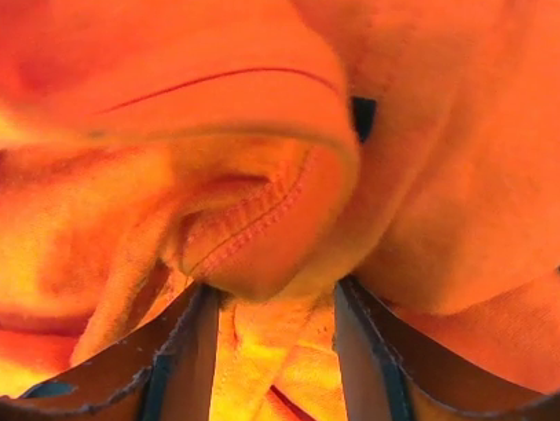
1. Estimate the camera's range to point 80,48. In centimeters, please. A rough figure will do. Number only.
12
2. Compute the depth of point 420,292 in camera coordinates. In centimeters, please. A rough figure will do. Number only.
13
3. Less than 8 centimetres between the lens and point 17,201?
No.
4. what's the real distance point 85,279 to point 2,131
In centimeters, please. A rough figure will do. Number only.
4
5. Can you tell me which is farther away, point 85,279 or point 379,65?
point 85,279
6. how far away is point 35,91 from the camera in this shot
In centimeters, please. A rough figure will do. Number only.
12
